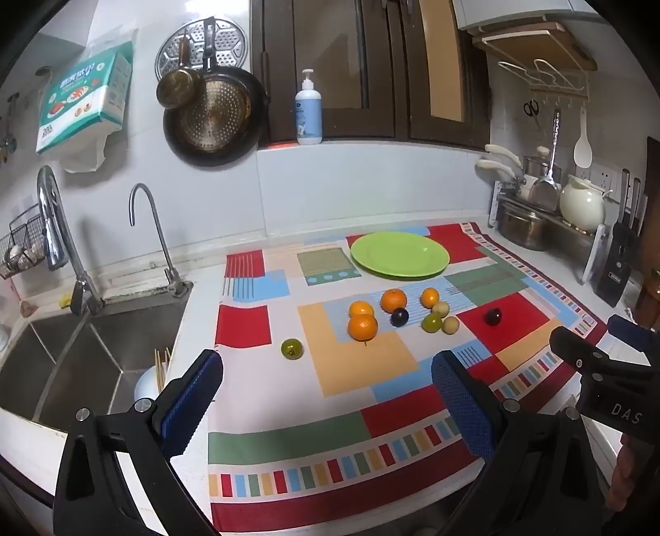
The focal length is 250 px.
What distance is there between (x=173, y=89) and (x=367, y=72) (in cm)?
46.4

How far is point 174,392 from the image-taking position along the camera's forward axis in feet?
0.235

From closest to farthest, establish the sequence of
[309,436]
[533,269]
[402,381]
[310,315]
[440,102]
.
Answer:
[309,436] → [402,381] → [310,315] → [533,269] → [440,102]

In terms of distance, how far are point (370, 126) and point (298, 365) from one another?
1.921 feet

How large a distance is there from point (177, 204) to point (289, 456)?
0.536m

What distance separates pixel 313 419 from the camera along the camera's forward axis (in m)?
0.239

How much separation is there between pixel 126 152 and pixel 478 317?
2.549 feet

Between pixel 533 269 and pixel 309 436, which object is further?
pixel 533 269

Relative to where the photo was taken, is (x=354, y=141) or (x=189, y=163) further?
(x=354, y=141)

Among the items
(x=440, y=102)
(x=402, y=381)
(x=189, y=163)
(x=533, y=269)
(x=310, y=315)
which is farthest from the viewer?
(x=440, y=102)

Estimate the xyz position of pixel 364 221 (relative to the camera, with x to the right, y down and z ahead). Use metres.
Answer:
(0.092, -0.146, 0.618)

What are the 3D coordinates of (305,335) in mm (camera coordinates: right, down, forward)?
(-32, 80, 355)

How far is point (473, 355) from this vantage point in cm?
29.5

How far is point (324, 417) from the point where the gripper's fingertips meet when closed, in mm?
157

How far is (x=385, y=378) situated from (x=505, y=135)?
0.837 m

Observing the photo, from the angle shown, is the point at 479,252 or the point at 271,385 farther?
the point at 479,252

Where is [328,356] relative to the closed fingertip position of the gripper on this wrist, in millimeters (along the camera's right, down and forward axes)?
(1, 65, 188)

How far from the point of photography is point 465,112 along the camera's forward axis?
1.942 feet

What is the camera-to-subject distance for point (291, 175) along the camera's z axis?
524 millimetres

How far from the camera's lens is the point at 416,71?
49.1 cm

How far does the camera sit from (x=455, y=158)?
0.590 metres

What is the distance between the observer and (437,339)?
12.96 inches

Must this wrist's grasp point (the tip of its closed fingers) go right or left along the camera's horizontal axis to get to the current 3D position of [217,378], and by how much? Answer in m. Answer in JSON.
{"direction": "left", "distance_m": 0.049}

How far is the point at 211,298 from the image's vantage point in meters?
0.442

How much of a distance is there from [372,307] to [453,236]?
0.417 m

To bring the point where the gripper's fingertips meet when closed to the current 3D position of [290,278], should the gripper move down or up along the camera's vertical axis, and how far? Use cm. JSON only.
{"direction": "up", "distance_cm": 3.7}

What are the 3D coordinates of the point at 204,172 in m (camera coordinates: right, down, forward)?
(-0.265, -0.231, 0.467)
